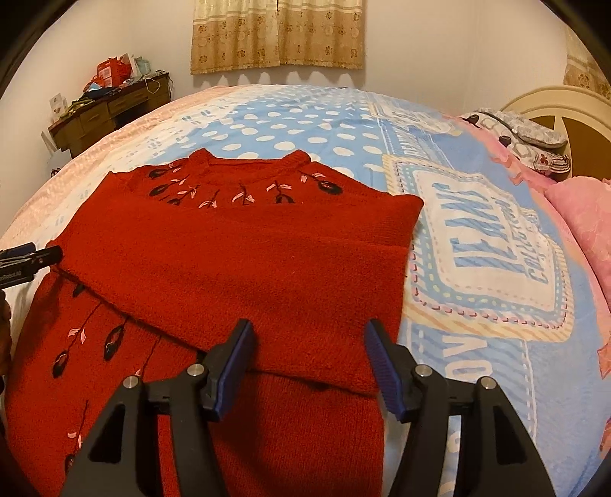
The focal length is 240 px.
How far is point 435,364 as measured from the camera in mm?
128

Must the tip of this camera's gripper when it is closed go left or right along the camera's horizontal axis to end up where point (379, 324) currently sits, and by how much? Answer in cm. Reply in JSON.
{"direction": "right", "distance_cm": 3.3}

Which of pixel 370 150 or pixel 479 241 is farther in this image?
pixel 370 150

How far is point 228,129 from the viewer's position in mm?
390

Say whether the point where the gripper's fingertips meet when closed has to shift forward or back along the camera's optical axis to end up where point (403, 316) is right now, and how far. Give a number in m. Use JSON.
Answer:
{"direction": "forward", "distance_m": 0.023}

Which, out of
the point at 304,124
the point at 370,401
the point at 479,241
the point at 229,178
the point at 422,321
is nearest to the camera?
the point at 370,401

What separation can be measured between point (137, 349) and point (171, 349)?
28 millimetres

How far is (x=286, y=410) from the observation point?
10.0 centimetres

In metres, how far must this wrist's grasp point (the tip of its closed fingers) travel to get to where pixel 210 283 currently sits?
0.07

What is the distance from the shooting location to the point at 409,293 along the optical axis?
16.4 centimetres

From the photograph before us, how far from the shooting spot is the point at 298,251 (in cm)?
15.4

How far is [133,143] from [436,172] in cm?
63.2

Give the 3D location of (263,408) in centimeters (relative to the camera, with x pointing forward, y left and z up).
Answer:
(10.0, 2.2, -7.2)

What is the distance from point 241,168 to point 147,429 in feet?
0.90

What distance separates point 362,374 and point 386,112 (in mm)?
689

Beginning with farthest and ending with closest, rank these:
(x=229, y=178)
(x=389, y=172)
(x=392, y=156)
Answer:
(x=392, y=156) > (x=389, y=172) > (x=229, y=178)

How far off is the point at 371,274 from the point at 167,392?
0.12m

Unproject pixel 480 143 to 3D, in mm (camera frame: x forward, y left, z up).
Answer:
(500, -528, 366)

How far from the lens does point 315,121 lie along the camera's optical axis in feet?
1.38

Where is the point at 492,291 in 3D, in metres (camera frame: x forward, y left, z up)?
(0.164, -0.169, -0.026)

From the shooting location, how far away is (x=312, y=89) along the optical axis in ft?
2.70

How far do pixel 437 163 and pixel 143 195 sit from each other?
1.440ft

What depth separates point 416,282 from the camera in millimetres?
172

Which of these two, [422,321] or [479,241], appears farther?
[479,241]

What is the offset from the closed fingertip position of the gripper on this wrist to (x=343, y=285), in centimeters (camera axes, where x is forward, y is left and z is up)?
(0.6, -2.0, 2.4)

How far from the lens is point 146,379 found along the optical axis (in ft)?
0.34

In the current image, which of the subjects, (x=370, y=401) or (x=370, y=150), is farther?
(x=370, y=150)
